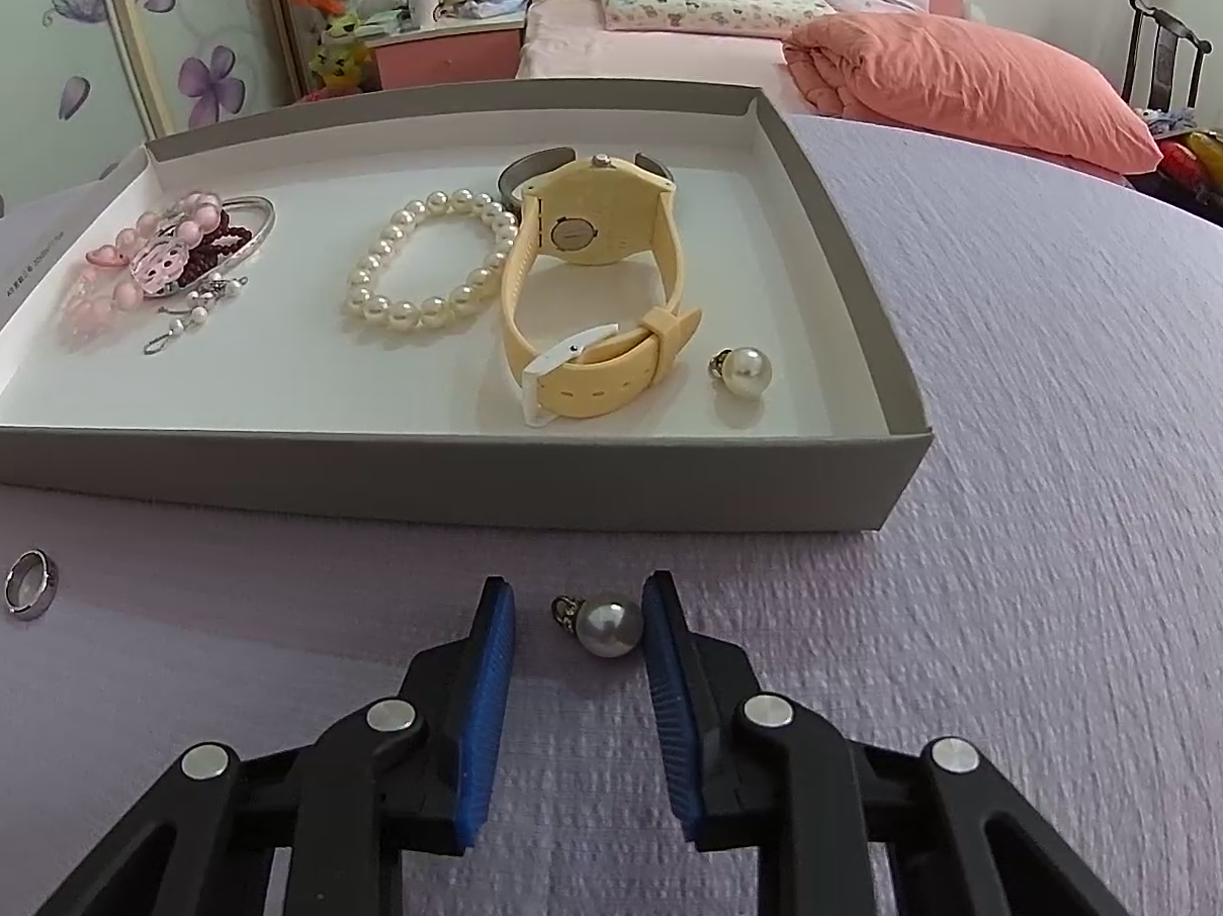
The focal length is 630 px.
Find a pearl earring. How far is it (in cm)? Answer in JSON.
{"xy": [746, 371], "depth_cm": 15.5}
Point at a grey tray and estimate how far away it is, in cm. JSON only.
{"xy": [420, 482], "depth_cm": 12.4}
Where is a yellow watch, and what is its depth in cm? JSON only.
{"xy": [602, 290], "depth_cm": 19.3}
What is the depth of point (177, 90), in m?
1.179
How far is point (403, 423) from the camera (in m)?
0.161
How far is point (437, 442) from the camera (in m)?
0.112
